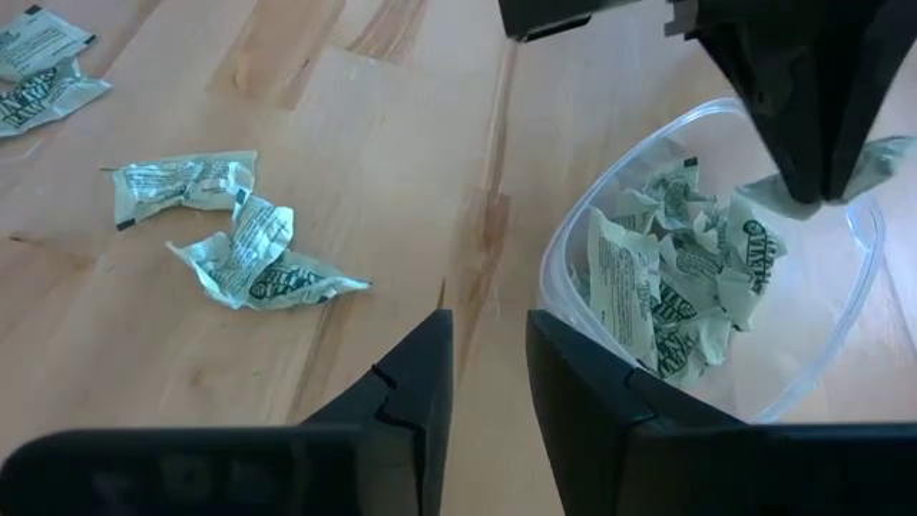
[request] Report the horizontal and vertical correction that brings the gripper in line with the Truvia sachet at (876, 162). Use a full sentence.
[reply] Aiming the tool tip at the Truvia sachet at (876, 162) without moving forward requires 124 millimeters to the right and 31 millimeters up.
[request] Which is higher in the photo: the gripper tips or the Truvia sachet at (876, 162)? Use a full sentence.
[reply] The Truvia sachet at (876, 162) is higher in the photo.
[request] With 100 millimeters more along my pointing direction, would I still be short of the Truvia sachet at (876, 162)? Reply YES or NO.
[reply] NO.
